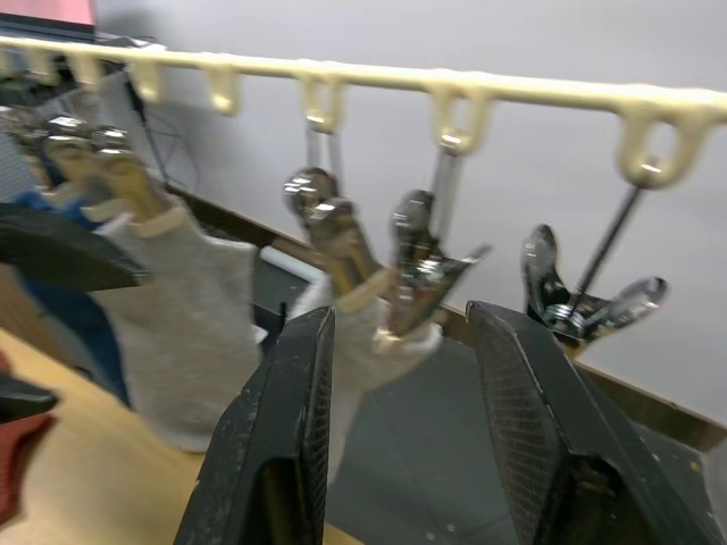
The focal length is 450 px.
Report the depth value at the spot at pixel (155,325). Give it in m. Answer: Maybe 0.244 meters.
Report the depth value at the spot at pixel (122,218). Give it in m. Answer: Maybe 0.201 meters.
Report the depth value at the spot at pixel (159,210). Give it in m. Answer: Maybe 0.202 meters.
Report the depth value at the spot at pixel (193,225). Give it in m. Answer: Maybe 0.220 meters.
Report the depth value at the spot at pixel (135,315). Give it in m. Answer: Maybe 0.235 meters.
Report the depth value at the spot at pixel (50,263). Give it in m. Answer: Maybe 0.165 meters.
